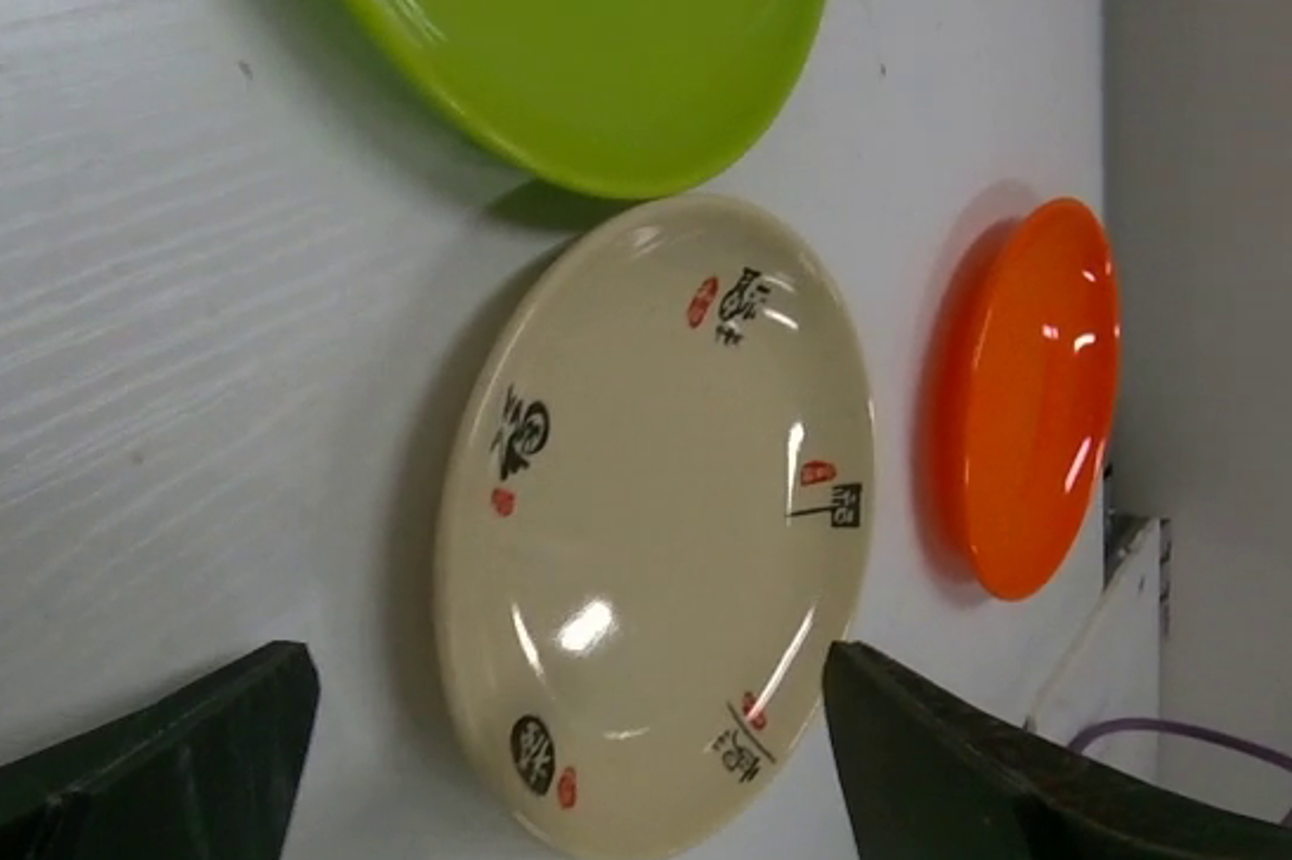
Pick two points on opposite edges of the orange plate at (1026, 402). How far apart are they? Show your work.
Physical size ~ 14.2 cm
Edge pixels: (998, 595), (1054, 202)
Apparent size = sqrt((1054 - 998)**2 + (595 - 202)**2) = 397 px
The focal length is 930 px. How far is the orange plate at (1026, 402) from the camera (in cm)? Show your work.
Depth = focal length * physical size / apparent size = 930 * 14.2 / 397 = 33.3 cm
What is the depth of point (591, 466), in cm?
20.3
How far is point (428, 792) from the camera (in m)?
0.186
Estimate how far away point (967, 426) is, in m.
0.306
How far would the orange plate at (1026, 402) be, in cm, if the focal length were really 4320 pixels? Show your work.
Depth = focal length * physical size / apparent size = 4320 * 14.2 / 397 = 154.5 cm
